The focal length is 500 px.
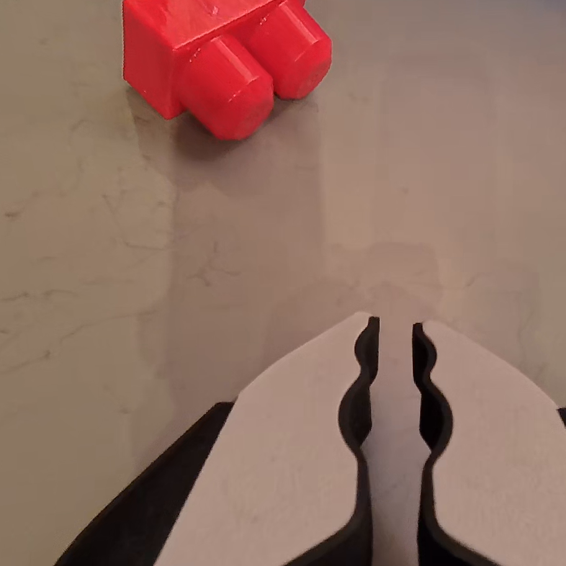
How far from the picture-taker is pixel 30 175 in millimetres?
172

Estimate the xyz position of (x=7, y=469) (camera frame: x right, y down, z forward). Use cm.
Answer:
(-6.4, 4.7, 13.4)

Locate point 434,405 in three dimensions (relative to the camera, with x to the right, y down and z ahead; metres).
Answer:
(0.030, 0.025, 0.094)

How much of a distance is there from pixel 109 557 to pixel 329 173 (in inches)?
5.98

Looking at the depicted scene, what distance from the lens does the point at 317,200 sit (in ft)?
0.61

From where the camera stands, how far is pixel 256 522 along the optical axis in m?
0.07

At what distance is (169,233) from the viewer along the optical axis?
17.1cm

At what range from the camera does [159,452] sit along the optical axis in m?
0.14

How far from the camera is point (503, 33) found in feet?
0.84

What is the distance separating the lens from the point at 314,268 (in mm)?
175

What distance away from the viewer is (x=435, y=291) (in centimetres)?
17.8

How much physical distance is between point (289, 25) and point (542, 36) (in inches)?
6.45

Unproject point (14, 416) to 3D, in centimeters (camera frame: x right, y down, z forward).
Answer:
(-6.5, 3.5, 14.0)

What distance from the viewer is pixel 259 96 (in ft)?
0.57
